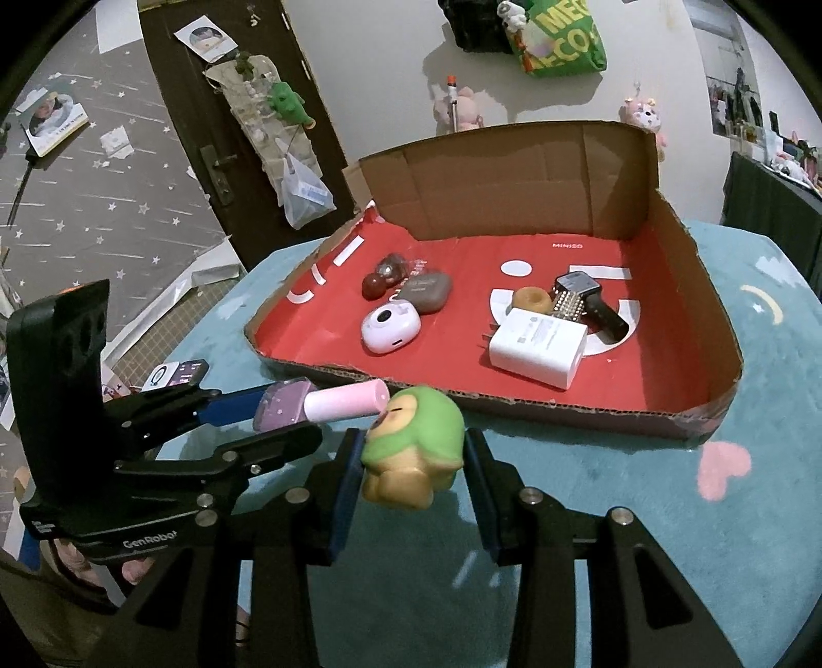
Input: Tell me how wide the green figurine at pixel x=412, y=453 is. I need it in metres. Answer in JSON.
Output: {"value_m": 0.034}
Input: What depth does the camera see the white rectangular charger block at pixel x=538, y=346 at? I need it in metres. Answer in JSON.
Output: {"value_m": 0.189}
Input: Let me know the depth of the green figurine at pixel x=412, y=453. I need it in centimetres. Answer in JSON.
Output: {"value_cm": 9.9}
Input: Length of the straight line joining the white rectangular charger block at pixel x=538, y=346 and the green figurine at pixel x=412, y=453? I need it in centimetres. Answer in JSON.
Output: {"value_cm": 12.6}
